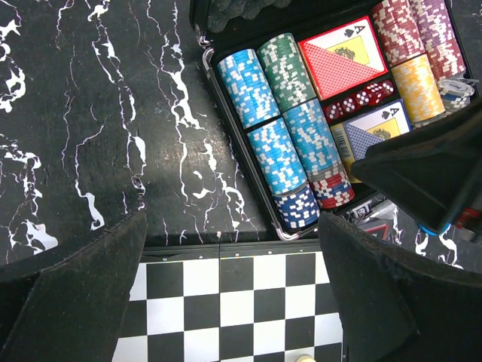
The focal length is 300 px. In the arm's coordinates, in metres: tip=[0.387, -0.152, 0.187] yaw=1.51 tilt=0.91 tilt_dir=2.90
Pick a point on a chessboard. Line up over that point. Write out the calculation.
Chessboard: pixel (226, 302)
Going straight down, the gripper lands at: (196, 203)
Error right in the picture ≈ 0.030 m
Error up in the picture ≈ -0.101 m
Picture right, in the arm's axes = (cos(yaw), sin(yaw)) = (cos(1.51), sin(1.51)) = (0.061, 0.998)
Picture up, in the arm's axes = (-sin(yaw), cos(yaw)) = (-0.998, 0.061)
Move = error right × picture right + error up × picture up = 0.030 × (0.061, 0.998) + (-0.101) × (-0.998, 0.061) = (0.103, 0.024) m
Goal = tip + move = (0.387, -0.152) + (0.103, 0.024) = (0.490, -0.128) m
Distance to move = √(0.103² + 0.024²) = 0.106 m
Already lined up (within 0.02 m)? 0.106 ≥ 0.02, so no
